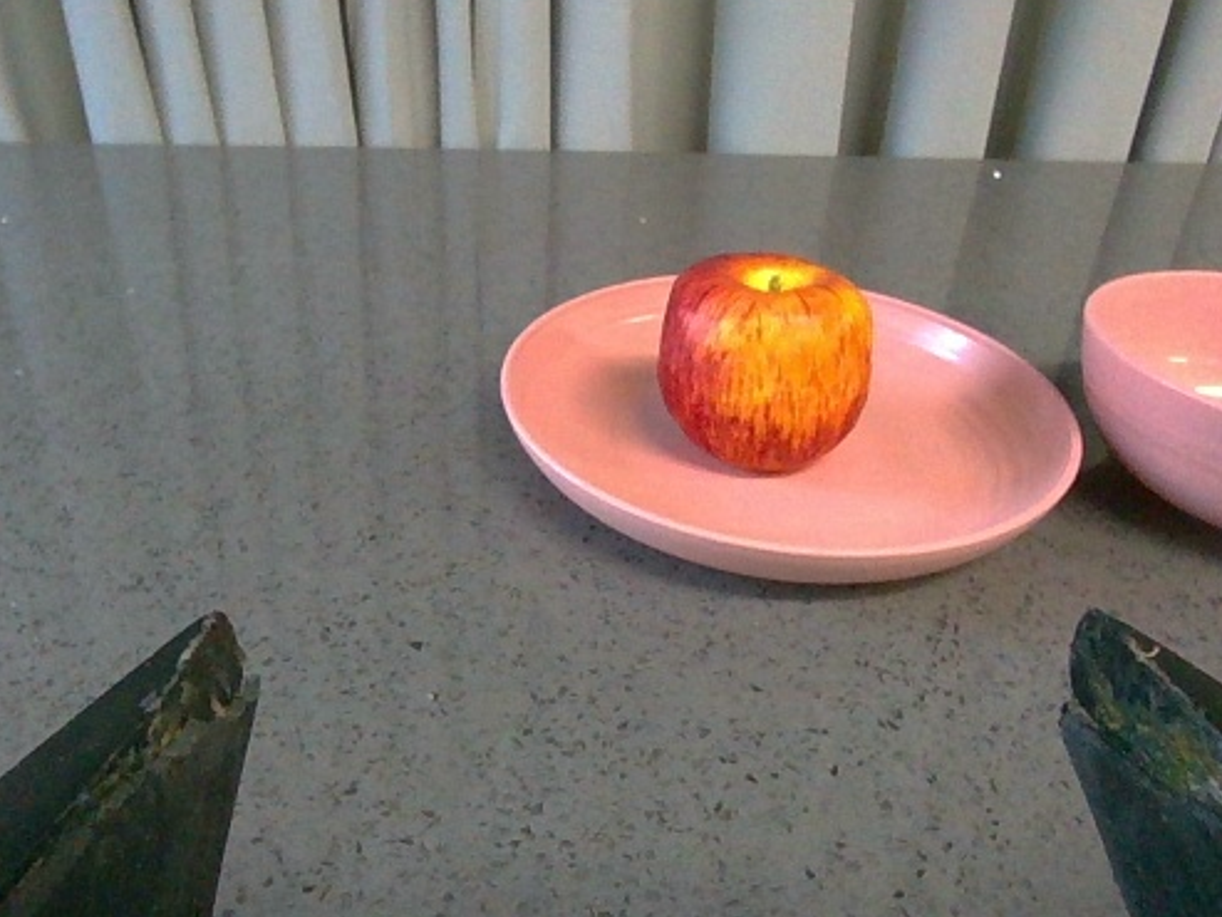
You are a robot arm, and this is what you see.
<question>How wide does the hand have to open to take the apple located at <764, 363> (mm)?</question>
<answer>67mm, roughly.</answer>
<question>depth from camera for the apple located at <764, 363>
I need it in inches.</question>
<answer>The depth is 11.8in.</answer>
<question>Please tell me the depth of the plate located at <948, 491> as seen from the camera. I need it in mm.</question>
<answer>Roughly 329mm.</answer>
